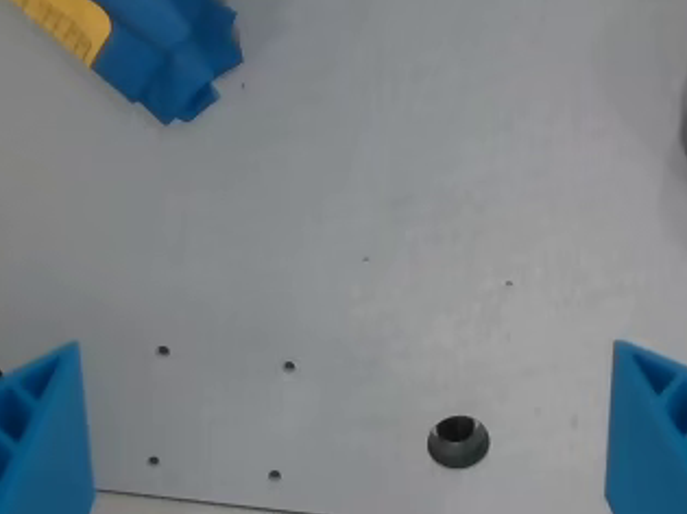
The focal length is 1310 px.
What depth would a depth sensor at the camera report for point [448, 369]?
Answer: about 37.7 cm
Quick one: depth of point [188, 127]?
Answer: about 35.1 cm
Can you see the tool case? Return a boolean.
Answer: false
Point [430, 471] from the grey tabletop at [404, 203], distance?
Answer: about 8.5 cm
